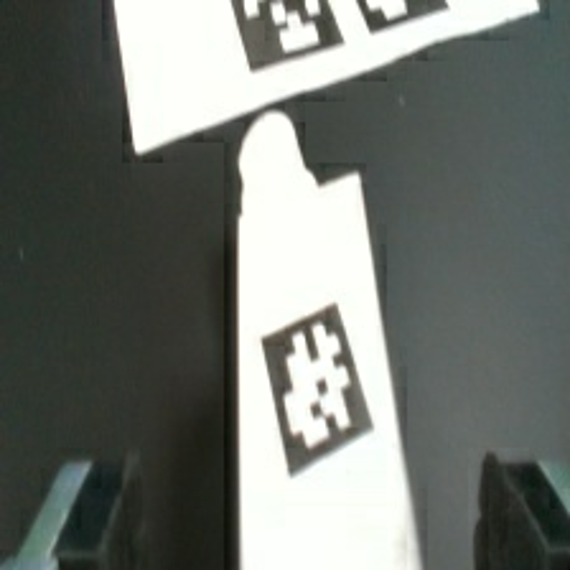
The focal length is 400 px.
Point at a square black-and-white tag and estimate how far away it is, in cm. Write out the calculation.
Location: (319, 400)
Opposite edges: (275, 400), (358, 377)
Size in pixels = √((358 - 275)² + (400 - 377)²) = 86 px
Real size ≈ 1.9 cm
Depth = focal length × real size / size in pixels = 400 × 1.9 / 86 = 8.8 cm
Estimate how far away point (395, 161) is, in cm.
16.7
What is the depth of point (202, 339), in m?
0.131
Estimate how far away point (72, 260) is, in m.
0.138
